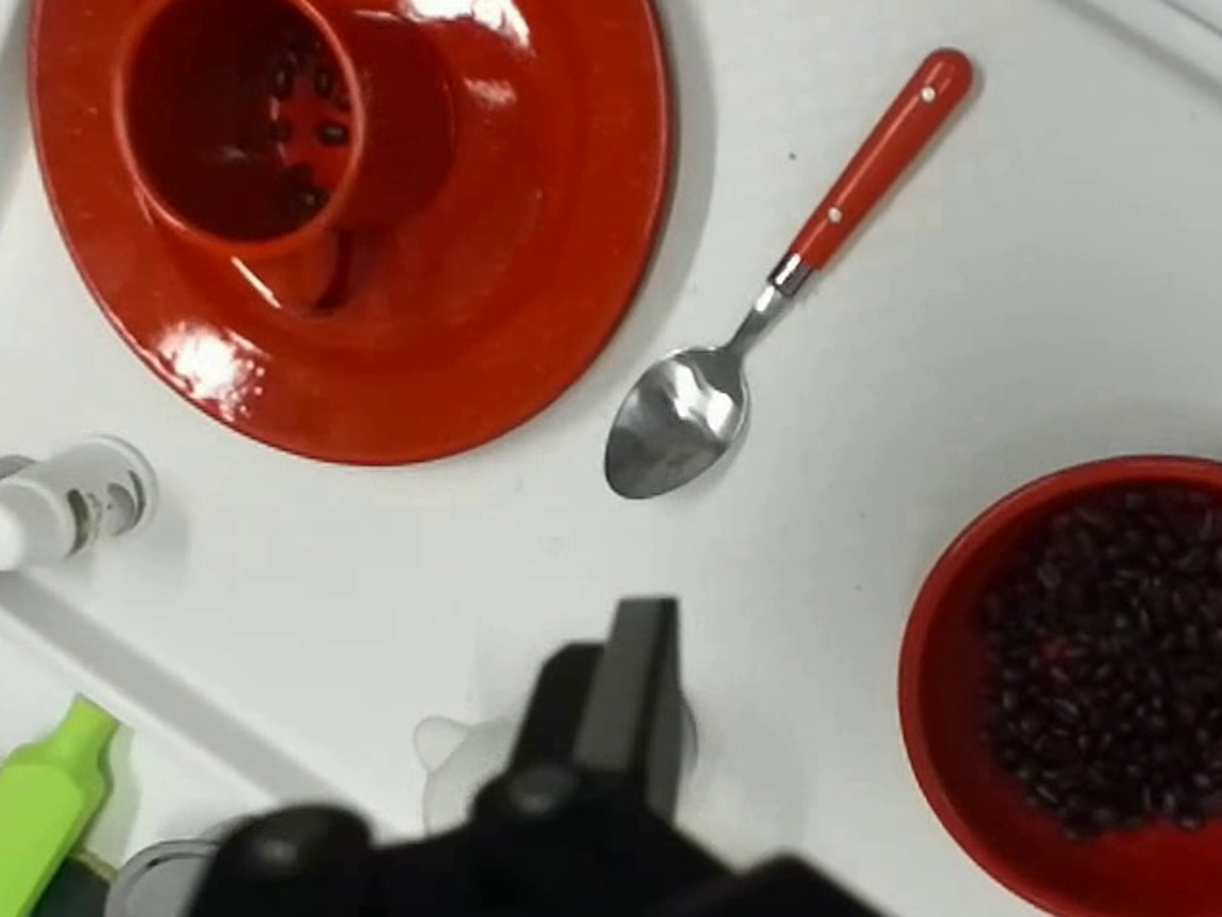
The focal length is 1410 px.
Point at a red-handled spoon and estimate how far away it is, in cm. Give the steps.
Location: (774, 296)
Opposite edges: (614, 491), (976, 89)
Size in pixels = sqrt((976 - 614)^2 + (491 - 89)^2) = 541 px
Actual size ≈ 19.0 cm
Depth = focal length * actual size / size in pixels = 1410 * 19.0 / 541 = 49.5 cm
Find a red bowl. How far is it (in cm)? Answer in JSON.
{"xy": [1194, 883], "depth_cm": 47.1}
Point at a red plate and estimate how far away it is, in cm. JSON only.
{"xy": [540, 259], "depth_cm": 51.6}
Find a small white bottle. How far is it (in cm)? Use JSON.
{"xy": [56, 507], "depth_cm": 54.8}
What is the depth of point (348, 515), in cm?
57.4
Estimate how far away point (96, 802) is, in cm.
63.3
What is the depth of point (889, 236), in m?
0.489
